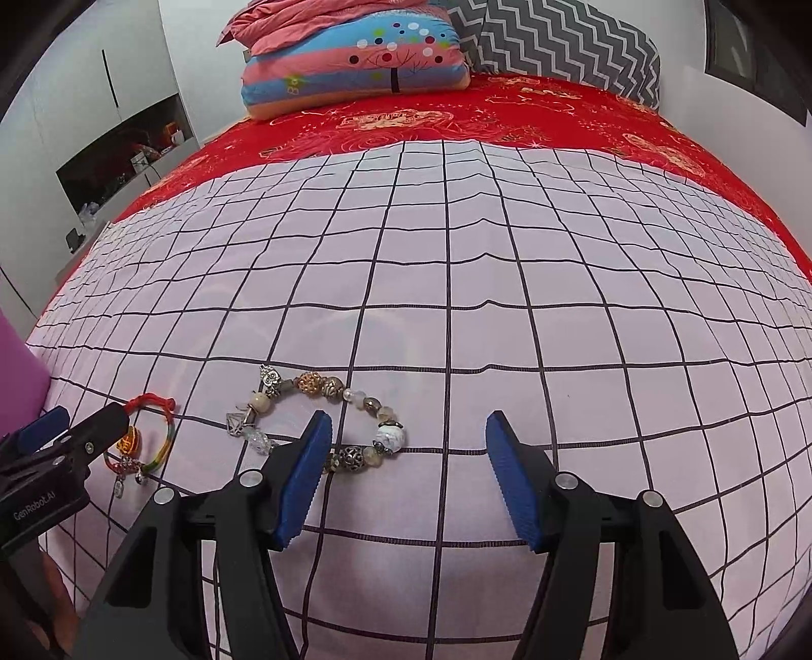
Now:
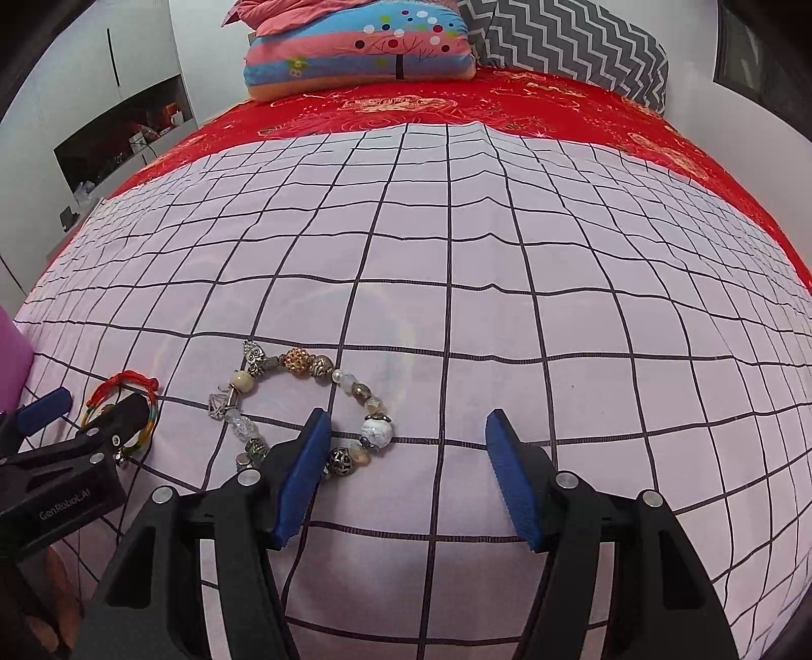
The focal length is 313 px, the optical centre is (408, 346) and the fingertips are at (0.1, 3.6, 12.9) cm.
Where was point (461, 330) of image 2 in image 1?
[461, 347]
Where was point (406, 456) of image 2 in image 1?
[413, 464]
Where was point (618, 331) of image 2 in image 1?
[611, 344]
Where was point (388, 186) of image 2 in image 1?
[388, 210]
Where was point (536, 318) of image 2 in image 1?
[532, 330]
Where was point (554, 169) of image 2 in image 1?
[550, 181]
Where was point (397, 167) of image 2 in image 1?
[396, 189]
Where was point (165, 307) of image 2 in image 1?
[181, 334]
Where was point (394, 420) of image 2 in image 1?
[405, 426]
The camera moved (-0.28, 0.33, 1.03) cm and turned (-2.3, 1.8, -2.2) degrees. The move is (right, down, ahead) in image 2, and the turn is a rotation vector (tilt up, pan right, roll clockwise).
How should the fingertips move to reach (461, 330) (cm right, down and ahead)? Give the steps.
Same point in image 1: (461, 347)
Lens distortion: small
Without the rotation = (461, 347) rotated by (2.3, -1.8, 2.2) degrees = (451, 336)
Disparity in x = 451 − 461 = -10 px
Pixels from centre = 451 − 408 = 43 px
Depth = (focal length × move right − pixels from centre × move ahead) / disparity = (313 × (-0.28) − 43 × 1.03) / (-10) = (-87.64 − 44.29) / (-10) = -131.93 / (-10) = 13.2 cm
Right of the camera = (x − centre x) × depth / focal length = (461 − 408) × 13.2 / 313 = 2.2 cm
Down from the camera = (y − centre y) × depth / focal length = (330 − 346) × 13.2 / 313 = -0.7 cm
Offset = (right, down, depth) − fingertips = (2.2, -0.7, 13.2) − (0.1, 3.6, 12.9) = (2.1, -4.3, 0.3) cm
Between the fingers? no
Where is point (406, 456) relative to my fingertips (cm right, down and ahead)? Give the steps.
Same point in image 1: (413, 464)
Lens distortion: small
Without the rotation = (413, 464) rotated by (2.3, -1.8, 2.2) degrees = (399, 450)
Disparity in x = 399 − 406 = -7 px, too small to triangulate
Estimated depth ≈ 10.5 cm
Right of the camera ≈ -0.1 cm
Down from the camera ≈ 3.9 cm
Offset = (right, down, depth) − fingertips = (-0.1, 3.9, 10.5) − (0.1, 3.6, 12.9) = (-0.2, 0.3, -2.4) cm
Between the fingers? yes
